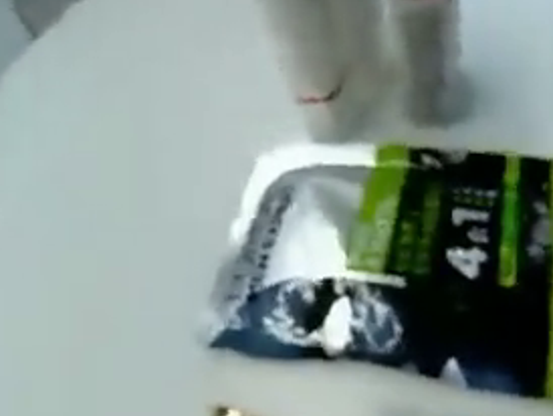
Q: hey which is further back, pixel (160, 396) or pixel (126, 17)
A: pixel (126, 17)
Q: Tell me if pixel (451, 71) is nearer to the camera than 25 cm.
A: yes
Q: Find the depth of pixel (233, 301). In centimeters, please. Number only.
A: 19.1
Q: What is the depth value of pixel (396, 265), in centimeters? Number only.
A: 17.1
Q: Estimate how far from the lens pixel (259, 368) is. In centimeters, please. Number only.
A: 17.0
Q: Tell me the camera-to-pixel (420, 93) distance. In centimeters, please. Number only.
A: 20.3
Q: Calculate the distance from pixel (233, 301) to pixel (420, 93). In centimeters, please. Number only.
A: 13.4
